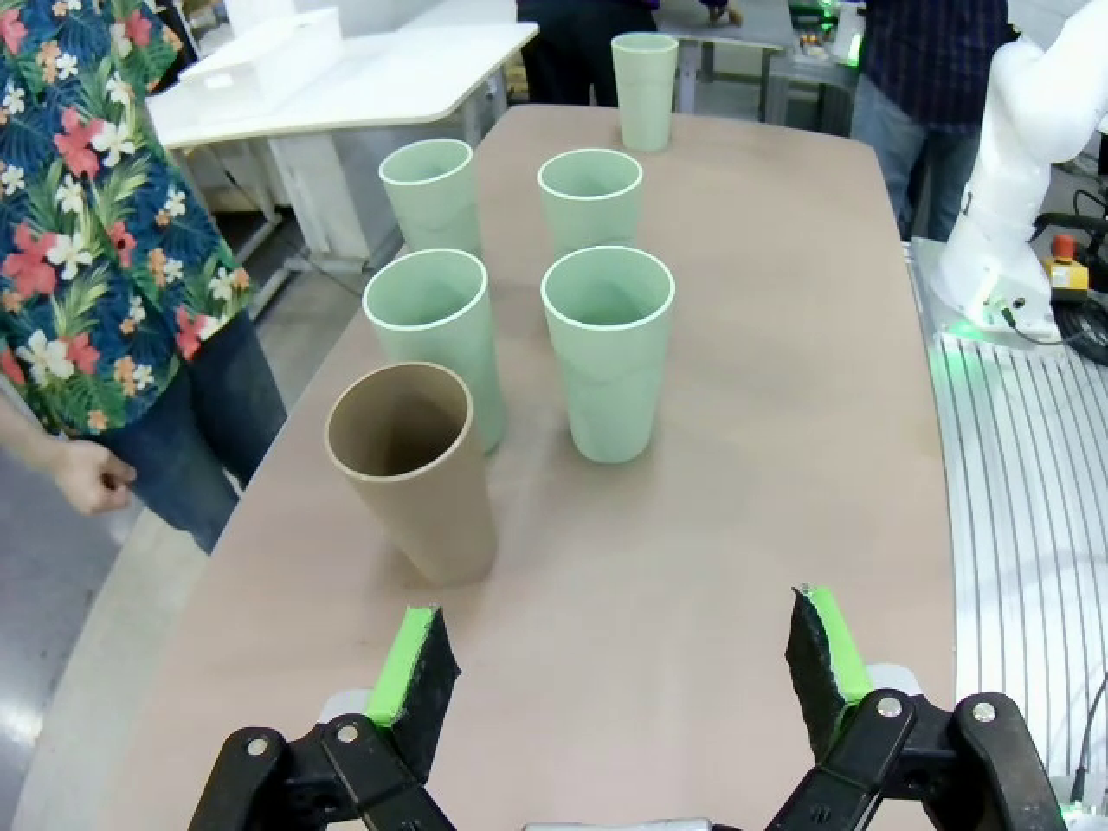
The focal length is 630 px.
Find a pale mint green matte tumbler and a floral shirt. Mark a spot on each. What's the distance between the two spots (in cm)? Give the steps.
Pale mint green matte tumbler: at (606, 295), depth ≈ 45.9 cm
Floral shirt: at (122, 276), depth ≈ 58.2 cm
Offset in the image plane ≈ 53.8 cm
Depth offset = 58.2 - 45.9 = 12.3 cm
Total distance = √(offset in the image plane² + depth offset²) = √(53.8² + 12.3²) = 55.2 cm
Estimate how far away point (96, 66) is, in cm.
45.6
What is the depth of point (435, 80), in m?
1.139
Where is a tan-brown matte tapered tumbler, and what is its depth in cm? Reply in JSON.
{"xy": [402, 431], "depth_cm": 40.9}
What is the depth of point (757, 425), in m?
0.527
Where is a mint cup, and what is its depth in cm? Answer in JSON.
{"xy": [418, 189], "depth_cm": 52.3}
